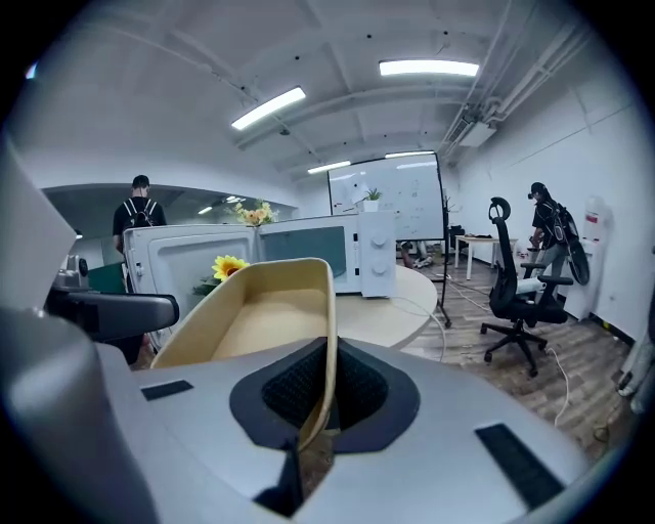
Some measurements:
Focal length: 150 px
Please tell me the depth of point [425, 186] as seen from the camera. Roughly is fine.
approximately 1.3 m
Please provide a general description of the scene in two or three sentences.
The photograph shows a wide, fisheye view of a white-walled room with a wood-look floor and fluorescent ceiling lights. In the foreground, a gripper holds a beige tray near a round table bearing a white microwave with its door open. A whiteboard, an office chair and two people in dark clothing are visible farther back.
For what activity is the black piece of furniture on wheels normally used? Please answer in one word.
Sitting
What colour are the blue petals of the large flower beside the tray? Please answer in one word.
Yellow
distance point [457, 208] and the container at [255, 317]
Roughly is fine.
approximately 5.6 m
